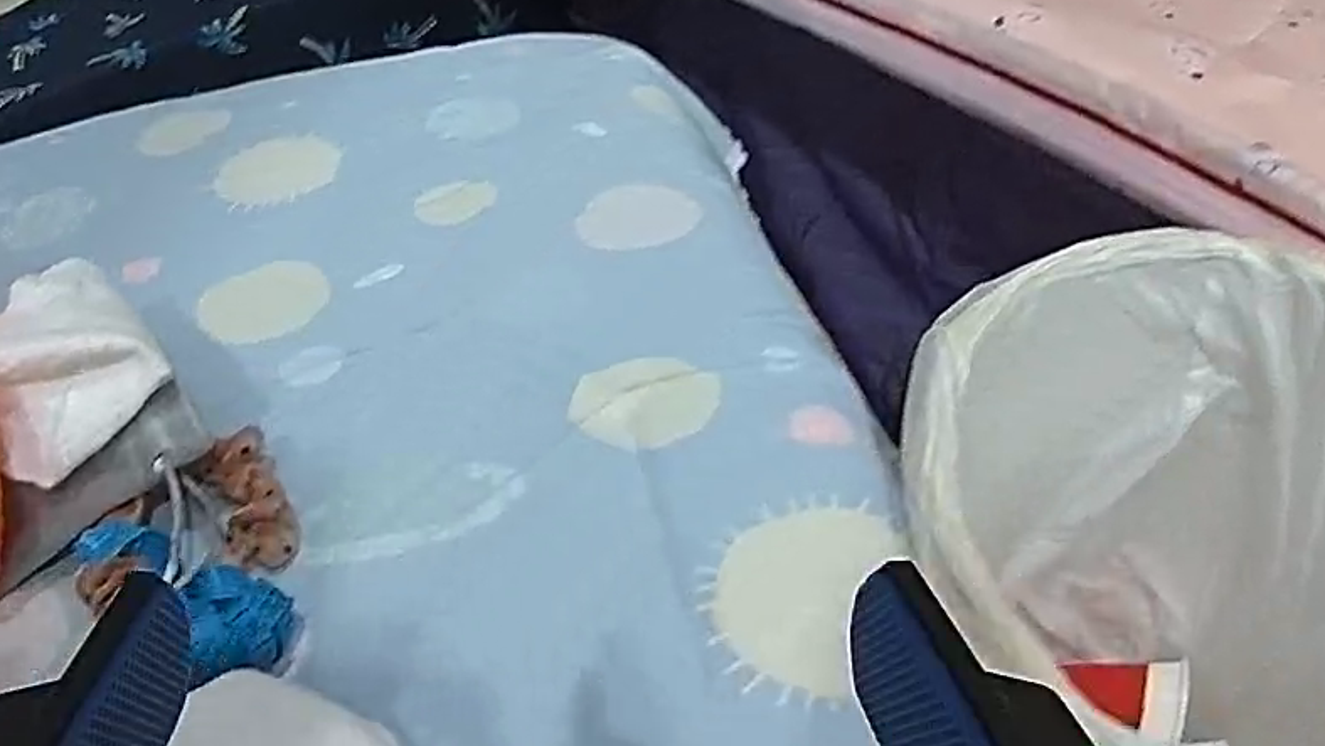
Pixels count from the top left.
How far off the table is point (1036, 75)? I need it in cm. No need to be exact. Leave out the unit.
3
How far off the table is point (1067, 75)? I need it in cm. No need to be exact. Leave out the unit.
3
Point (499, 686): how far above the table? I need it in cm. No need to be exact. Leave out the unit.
0
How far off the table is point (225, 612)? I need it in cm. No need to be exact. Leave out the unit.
2
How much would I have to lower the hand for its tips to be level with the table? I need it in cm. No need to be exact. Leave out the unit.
12
